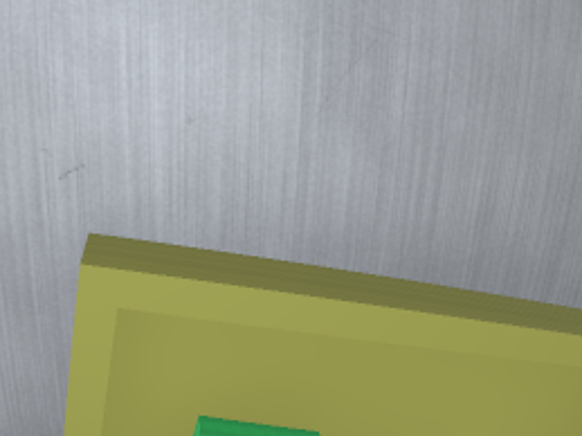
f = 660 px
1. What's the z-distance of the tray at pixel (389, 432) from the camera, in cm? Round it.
~13 centimetres.
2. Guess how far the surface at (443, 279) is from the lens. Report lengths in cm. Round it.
~13 centimetres.
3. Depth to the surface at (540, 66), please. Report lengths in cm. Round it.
~11 centimetres.
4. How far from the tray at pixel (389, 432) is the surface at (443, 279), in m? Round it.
~0.03 metres.
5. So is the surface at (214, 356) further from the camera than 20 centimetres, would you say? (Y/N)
N.
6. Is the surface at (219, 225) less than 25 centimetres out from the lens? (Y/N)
Y.
